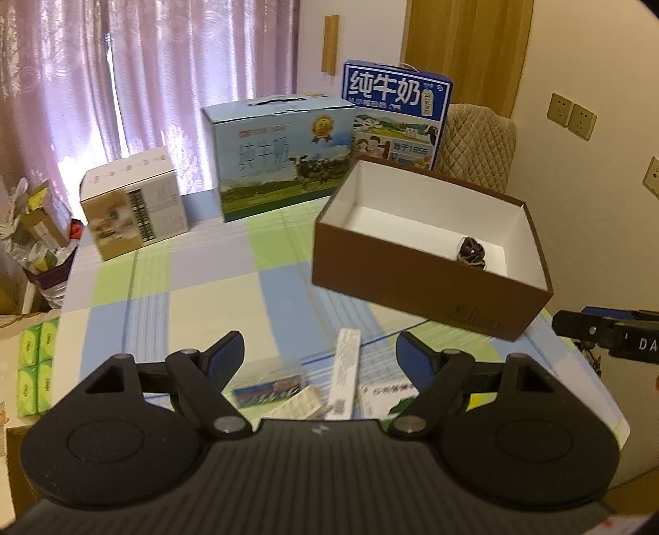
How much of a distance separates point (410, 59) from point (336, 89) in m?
0.386

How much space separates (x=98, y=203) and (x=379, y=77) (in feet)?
1.880

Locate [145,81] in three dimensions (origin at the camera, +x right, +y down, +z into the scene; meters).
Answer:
(-0.779, -0.802, 1.023)

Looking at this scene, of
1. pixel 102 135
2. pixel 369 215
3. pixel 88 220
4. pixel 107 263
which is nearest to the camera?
pixel 88 220

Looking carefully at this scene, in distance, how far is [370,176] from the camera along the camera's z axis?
0.587 m

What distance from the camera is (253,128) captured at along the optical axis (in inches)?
18.65

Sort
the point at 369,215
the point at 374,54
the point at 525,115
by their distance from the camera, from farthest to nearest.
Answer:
the point at 525,115, the point at 374,54, the point at 369,215

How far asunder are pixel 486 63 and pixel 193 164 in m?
1.352

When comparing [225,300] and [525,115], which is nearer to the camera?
[225,300]

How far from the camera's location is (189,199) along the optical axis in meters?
0.628

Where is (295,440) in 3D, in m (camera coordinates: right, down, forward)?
(-0.005, 0.037, 0.056)

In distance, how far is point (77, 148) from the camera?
40.88 inches

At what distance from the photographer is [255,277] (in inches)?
18.86

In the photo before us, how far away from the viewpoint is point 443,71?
25.56 inches

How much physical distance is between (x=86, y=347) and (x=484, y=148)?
108.9 centimetres

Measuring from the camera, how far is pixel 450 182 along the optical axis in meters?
0.531

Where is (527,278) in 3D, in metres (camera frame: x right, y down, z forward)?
(0.336, 0.027, 0.418)

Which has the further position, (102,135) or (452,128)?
(102,135)

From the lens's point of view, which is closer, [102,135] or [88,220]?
[88,220]

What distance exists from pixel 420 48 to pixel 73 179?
5.114ft

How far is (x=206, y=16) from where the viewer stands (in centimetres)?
94.1

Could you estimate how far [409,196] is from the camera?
58.1 centimetres

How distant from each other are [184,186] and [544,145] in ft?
5.241
